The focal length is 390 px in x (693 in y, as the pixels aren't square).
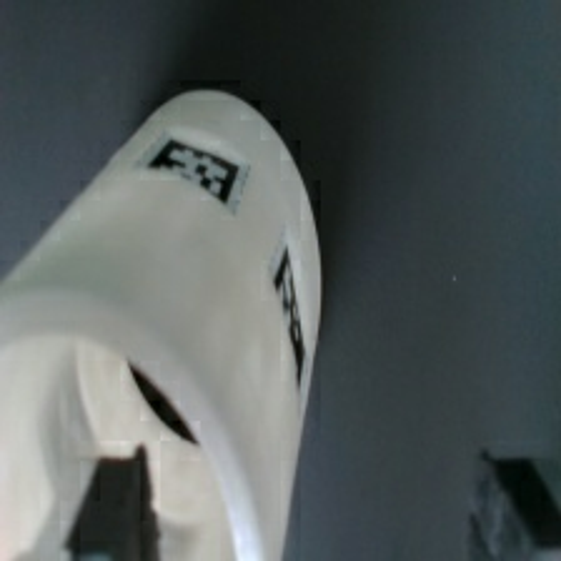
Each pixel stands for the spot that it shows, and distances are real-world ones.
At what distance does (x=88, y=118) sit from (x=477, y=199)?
0.493ft

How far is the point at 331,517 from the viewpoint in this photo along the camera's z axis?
174mm

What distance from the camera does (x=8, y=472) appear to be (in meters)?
0.09

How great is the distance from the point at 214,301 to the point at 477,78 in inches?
4.70

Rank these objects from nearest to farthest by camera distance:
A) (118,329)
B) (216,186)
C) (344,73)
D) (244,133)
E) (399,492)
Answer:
1. (118,329)
2. (216,186)
3. (244,133)
4. (344,73)
5. (399,492)

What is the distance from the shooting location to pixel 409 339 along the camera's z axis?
6.35 inches

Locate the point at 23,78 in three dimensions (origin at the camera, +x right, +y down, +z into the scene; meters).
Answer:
(-0.100, -0.043, 0.152)

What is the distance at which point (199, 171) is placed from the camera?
9.7cm

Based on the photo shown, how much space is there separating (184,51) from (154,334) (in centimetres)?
10.4

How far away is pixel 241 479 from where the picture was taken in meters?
0.06

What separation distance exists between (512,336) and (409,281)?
0.143 ft

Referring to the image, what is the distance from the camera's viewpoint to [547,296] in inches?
6.17

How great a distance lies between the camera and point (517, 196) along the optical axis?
15.2 centimetres

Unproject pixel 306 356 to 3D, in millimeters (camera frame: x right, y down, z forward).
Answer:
(7, 14, 123)

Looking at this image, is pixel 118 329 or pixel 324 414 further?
pixel 324 414

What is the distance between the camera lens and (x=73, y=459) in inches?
4.63

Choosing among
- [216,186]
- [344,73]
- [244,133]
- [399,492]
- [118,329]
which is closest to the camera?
[118,329]

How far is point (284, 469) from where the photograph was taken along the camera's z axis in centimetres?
8.1

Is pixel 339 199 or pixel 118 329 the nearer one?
pixel 118 329

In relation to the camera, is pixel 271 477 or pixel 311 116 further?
pixel 311 116

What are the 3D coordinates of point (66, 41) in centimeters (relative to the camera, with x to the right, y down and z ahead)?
(-8.2, -5.0, 15.0)

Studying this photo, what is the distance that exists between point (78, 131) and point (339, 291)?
4.25 inches

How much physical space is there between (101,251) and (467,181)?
133 mm
